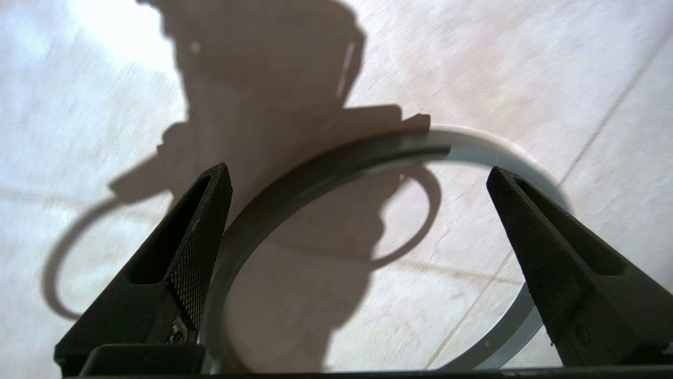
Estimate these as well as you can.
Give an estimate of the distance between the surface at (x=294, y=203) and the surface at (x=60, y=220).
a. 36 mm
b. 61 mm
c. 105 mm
c.
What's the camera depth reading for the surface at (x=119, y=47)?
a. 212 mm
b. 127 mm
b.
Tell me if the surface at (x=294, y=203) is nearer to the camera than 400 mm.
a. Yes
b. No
a.
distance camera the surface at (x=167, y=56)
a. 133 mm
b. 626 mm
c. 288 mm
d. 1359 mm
a.
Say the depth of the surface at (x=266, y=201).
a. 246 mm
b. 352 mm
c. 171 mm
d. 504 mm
c.
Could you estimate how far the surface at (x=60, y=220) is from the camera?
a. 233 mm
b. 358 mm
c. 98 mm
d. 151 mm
d.
